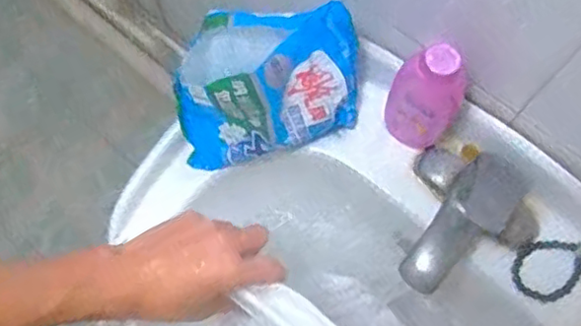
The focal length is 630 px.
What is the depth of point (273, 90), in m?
0.557
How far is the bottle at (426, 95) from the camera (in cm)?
57.7
